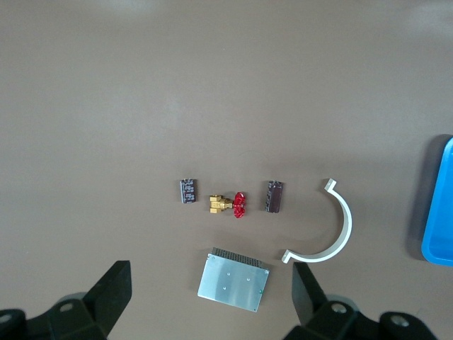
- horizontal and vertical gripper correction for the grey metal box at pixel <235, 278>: Right 2.3 cm, then down 18.8 cm
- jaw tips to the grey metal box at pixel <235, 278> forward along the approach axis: 38.3 cm
